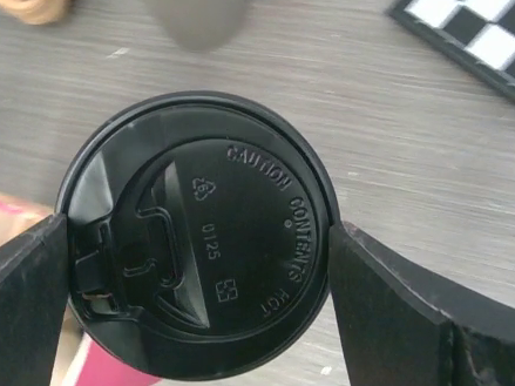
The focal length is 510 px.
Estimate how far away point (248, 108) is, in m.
0.144
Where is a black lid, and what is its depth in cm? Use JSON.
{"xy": [197, 202], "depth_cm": 14.3}
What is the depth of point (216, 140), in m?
0.144
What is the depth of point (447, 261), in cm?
48.2
